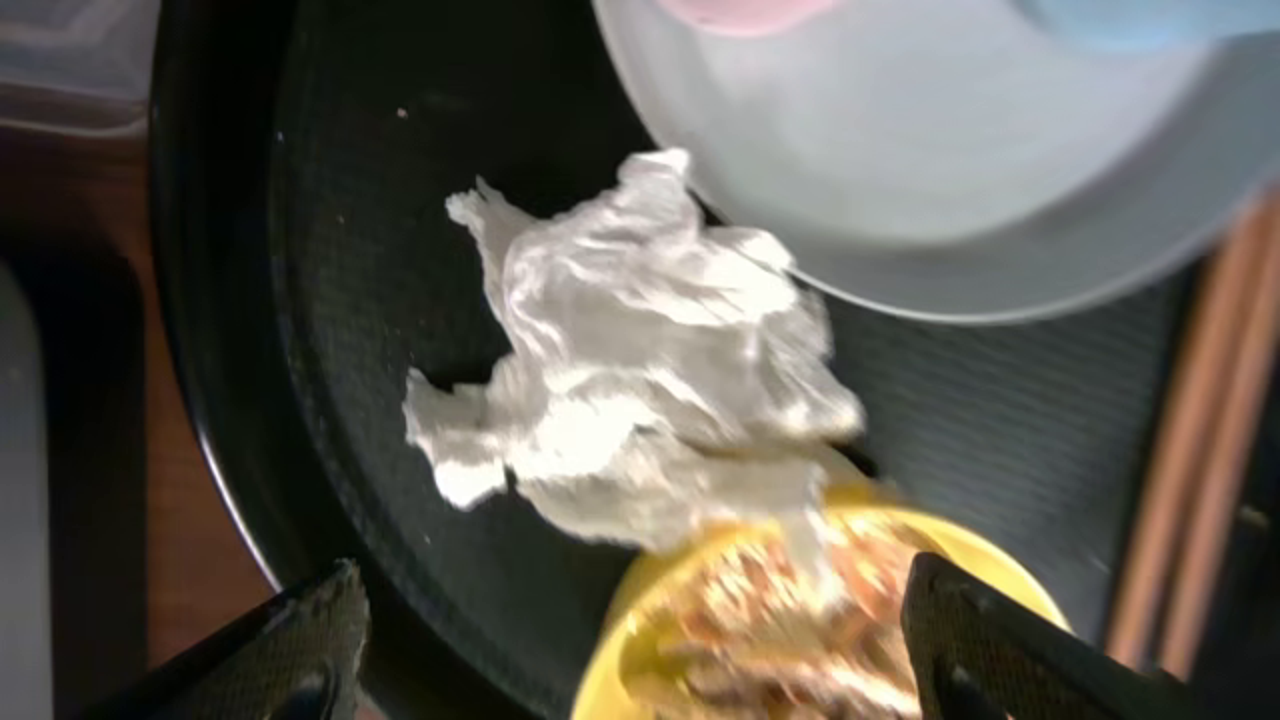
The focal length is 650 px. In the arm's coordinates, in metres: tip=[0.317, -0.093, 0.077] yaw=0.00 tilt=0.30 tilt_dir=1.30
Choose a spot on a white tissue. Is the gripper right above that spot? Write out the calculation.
White tissue: pixel (651, 411)
Spot straight below the gripper: (620, 472)
Gap right in the picture ≈ 0.006 m
Gap up in the picture ≈ 0.016 m
Picture right, in the arm's axes = (cos(yaw), sin(yaw)) = (cos(0.00), sin(0.00)) = (1.000, 0.000)
Picture up, in the arm's axes = (-sin(yaw), cos(yaw)) = (0.000, 1.000)
Move = gap right · picture right + gap up · picture up = 0.006 · (1.000, 0.000) + 0.016 · (0.000, 1.000) = (0.006, 0.016) m
Goal = tip + move = (0.317, -0.093) + (0.006, 0.016) = (0.323, -0.077) m
Distance to move = √(0.006² + 0.016²) = 0.017 m
Lined up (within 0.02 m)? 0.017 < 0.02, so yes
